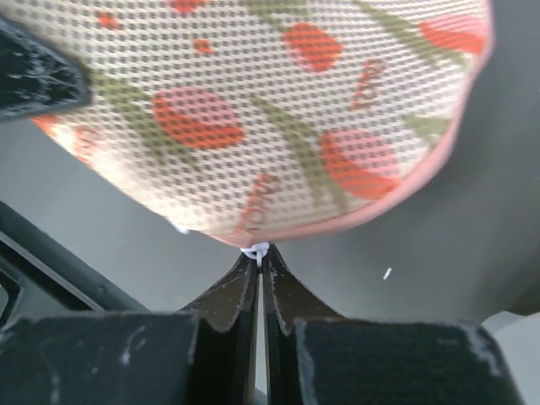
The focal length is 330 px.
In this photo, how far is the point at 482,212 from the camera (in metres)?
0.18

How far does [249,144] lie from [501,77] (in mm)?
147

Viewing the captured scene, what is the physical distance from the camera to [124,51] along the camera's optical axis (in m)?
0.10

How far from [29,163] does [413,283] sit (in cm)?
27.1

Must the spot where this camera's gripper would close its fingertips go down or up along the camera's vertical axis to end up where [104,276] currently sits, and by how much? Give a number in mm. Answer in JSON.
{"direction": "down", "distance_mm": 31}

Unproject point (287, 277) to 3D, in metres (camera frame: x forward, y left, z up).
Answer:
(0.102, -0.005, -0.022)

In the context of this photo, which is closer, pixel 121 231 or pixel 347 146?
pixel 347 146

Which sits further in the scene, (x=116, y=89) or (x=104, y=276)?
(x=104, y=276)

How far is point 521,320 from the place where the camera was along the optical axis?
0.17 metres

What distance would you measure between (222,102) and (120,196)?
5.79 inches

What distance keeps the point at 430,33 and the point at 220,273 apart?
0.565 feet

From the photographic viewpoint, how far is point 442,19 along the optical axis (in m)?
0.12

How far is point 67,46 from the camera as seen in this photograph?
99 mm

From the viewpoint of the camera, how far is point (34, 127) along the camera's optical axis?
22.9cm

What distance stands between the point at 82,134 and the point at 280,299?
7.9 cm

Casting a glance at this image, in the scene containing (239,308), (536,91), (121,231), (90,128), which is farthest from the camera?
(121,231)

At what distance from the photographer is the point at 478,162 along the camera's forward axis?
177 millimetres

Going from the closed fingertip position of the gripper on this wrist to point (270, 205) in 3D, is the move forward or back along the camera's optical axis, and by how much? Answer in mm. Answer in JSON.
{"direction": "back", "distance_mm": 42}

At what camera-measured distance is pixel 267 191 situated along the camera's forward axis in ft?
0.35

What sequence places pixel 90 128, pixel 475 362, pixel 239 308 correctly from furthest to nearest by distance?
pixel 90 128 → pixel 239 308 → pixel 475 362

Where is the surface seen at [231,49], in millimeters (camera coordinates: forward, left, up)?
(112, 13, 53)

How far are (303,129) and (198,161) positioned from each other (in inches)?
1.42

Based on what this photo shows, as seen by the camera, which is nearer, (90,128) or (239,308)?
(239,308)

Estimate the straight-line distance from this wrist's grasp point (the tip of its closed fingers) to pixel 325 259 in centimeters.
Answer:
6.6

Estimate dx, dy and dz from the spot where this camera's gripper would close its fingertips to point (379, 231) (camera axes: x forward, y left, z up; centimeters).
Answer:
(4.4, -6.8, 0.5)

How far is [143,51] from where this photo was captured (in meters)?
0.11

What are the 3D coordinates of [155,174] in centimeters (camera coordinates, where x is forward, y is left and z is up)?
(10.5, 3.6, 1.0)
